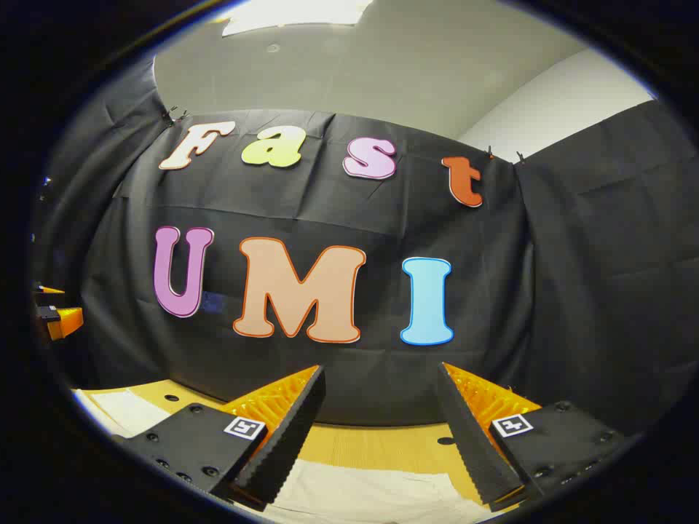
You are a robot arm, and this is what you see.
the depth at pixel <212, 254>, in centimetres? 56.7 centimetres
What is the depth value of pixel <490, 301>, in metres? 0.662 metres
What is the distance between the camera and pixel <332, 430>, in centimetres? 51.5 centimetres
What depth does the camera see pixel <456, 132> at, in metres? 1.600 metres
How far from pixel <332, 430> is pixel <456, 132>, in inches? 93.8 inches
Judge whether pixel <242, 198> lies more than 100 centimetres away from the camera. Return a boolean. false
